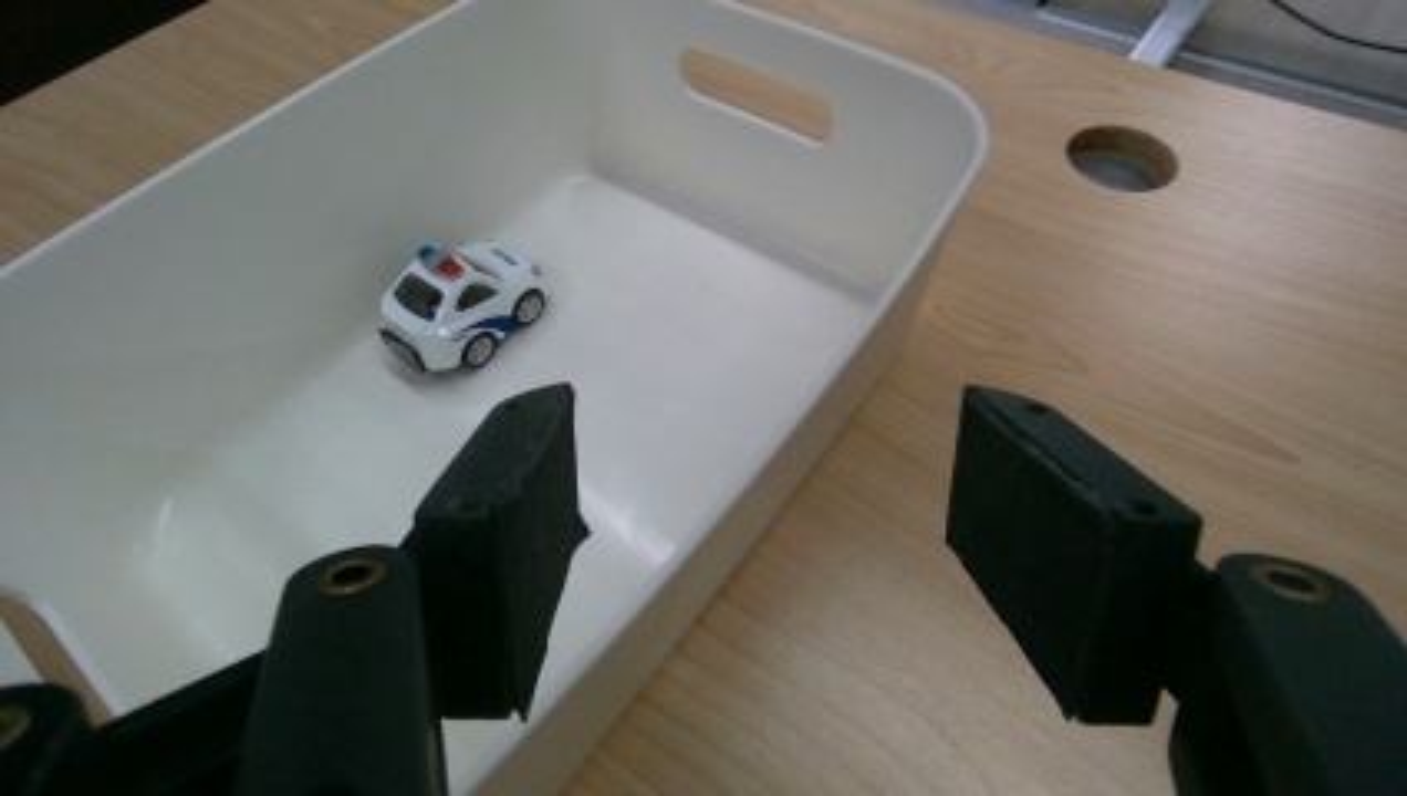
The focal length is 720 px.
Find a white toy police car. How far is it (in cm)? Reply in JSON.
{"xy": [466, 296], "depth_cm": 26.7}
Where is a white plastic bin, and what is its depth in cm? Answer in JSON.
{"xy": [230, 442], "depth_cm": 26.6}
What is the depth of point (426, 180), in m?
0.287
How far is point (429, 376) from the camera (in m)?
0.285
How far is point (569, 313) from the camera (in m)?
0.300
